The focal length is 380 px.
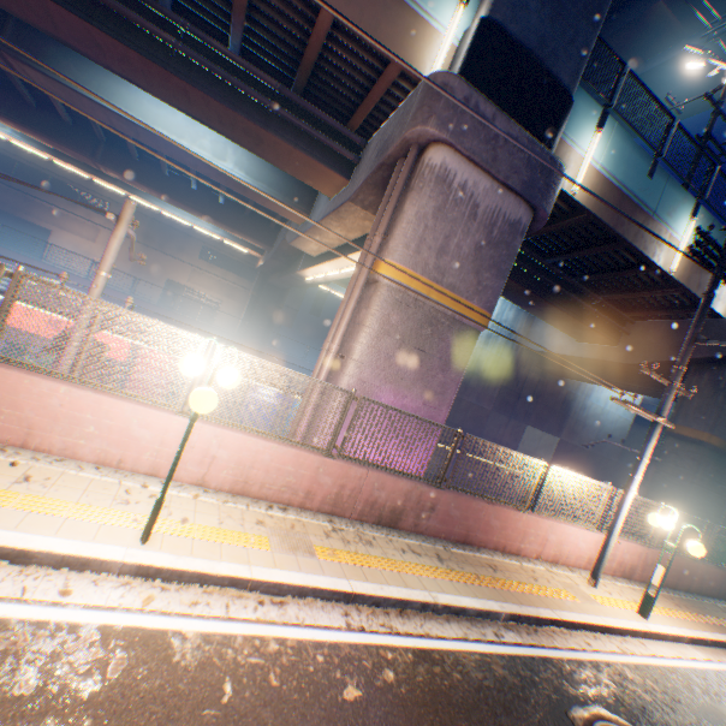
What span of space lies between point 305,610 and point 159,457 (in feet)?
10.0

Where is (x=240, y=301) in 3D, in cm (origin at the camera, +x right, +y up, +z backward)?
(-1504, 761, -4750)

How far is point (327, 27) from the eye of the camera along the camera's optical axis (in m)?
8.39

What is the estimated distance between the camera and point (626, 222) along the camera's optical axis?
11.7m

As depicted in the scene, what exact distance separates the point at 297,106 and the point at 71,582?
12.1 m

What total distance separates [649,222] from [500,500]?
33.6ft

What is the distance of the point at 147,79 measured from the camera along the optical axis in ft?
35.1

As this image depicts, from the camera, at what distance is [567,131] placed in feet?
34.1

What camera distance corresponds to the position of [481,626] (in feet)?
18.9

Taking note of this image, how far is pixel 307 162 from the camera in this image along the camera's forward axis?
11.8m

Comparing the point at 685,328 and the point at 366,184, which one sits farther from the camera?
the point at 685,328

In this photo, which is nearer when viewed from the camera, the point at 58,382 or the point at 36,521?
the point at 36,521

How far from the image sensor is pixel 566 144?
1048 centimetres

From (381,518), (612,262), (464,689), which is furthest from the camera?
(612,262)

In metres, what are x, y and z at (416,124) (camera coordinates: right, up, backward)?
(1.16, 5.15, -8.29)

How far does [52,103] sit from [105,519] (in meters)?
26.9

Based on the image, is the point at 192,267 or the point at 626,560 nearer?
the point at 626,560

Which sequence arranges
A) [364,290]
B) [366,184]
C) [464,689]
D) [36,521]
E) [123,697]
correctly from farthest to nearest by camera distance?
[366,184] → [364,290] → [464,689] → [36,521] → [123,697]

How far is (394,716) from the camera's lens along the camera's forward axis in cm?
369

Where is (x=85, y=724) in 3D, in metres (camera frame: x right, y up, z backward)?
(-1.91, -2.50, -2.67)

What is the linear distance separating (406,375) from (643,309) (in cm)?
1331

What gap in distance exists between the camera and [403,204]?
8.58m

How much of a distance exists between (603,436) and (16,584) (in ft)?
98.0
